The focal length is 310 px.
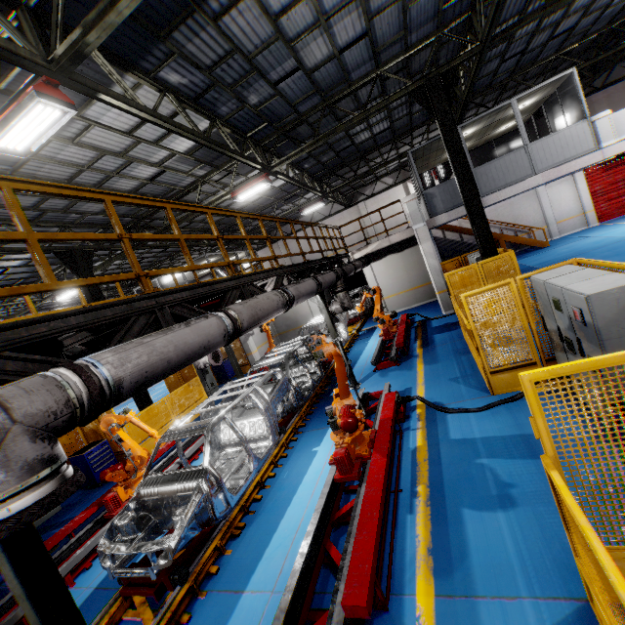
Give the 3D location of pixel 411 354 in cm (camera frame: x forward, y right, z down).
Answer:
(1069, 339, 145)

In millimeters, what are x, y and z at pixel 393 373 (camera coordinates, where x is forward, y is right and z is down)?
(9734, 2510, 1901)

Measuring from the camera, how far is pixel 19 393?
2.06m

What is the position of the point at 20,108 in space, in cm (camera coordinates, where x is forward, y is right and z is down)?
(481, -449, -313)

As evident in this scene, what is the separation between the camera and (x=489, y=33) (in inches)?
332

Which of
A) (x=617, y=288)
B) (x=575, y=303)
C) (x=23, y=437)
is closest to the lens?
(x=23, y=437)

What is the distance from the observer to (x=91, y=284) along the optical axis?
10.8 ft

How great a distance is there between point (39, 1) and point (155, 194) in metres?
8.38

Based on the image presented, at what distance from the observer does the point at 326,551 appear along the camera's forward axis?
430 centimetres

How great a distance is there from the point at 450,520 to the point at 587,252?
16674 millimetres

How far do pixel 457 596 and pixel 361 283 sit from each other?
24550 mm

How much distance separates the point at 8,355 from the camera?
245 centimetres

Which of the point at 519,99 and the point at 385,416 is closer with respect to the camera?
the point at 385,416

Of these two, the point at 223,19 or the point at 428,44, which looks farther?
the point at 428,44

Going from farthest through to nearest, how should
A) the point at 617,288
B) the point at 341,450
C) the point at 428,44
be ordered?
the point at 428,44
the point at 341,450
the point at 617,288

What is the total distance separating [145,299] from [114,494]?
6.07 m

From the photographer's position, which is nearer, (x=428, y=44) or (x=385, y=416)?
(x=385, y=416)

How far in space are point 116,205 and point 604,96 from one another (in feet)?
94.2

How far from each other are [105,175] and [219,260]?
35.6 ft

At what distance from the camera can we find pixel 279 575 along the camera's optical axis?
432cm

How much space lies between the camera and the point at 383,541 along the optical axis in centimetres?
418

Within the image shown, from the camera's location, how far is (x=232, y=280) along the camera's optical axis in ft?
18.3

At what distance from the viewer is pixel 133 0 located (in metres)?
4.23
